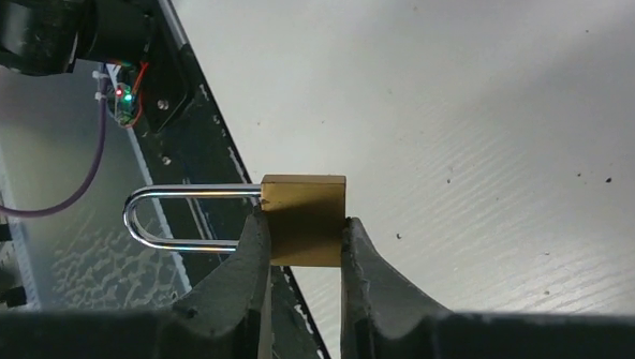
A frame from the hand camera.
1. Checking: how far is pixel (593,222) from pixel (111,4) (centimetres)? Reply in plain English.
That's roughly 41.8 cm.
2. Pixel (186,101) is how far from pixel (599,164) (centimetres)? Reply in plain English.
33.7 cm
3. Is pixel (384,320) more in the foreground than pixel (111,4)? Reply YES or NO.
YES
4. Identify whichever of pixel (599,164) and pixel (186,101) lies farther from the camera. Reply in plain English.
Pixel (186,101) is farther.
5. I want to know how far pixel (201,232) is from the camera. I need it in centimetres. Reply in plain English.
Around 42.2 cm.
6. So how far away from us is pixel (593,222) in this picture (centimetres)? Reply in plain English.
I'd estimate 23.2 cm.
